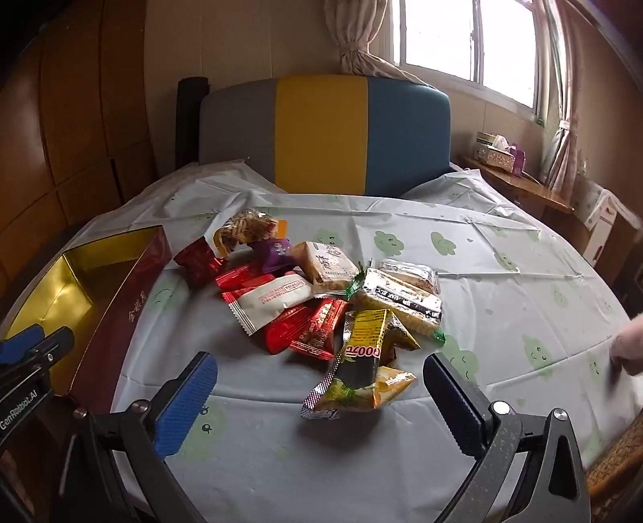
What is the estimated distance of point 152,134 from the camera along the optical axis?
3.302 feet

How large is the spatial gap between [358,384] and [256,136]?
944 mm

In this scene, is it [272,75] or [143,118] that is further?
[143,118]

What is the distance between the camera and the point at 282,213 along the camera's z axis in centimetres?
35.9

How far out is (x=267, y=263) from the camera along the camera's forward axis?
0.26 metres

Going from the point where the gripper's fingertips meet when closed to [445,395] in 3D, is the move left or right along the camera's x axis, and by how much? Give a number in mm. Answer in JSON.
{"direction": "right", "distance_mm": 47}

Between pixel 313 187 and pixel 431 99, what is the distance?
58.2 centimetres

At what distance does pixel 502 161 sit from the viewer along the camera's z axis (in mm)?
723

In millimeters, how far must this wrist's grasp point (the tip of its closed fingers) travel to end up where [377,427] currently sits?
82

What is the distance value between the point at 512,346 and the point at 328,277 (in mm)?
206

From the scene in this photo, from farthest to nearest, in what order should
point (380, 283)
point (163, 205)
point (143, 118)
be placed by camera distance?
point (143, 118), point (163, 205), point (380, 283)

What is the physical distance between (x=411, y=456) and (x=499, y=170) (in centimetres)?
107.5

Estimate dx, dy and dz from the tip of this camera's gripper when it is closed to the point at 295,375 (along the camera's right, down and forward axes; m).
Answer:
(-0.020, 0.037, 0.054)

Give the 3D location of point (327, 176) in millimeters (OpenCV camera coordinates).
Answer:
(28, -394, 866)

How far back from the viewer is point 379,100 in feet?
2.25

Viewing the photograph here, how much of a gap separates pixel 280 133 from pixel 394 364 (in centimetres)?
88.5

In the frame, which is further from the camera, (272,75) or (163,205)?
(272,75)

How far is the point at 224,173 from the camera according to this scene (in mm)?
547

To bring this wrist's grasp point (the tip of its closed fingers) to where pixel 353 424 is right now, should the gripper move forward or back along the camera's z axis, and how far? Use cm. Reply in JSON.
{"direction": "forward", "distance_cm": 2.5}

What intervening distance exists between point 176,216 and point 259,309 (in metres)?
0.29

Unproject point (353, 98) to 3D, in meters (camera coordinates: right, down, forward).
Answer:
(0.119, -0.643, 0.692)

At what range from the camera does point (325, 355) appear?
193 millimetres

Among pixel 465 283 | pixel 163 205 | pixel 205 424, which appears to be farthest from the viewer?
pixel 163 205

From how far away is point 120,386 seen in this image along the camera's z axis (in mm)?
164

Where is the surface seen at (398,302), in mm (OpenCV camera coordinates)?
(71, 19, 214)

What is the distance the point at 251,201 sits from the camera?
0.38m

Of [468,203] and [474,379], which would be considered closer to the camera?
[474,379]
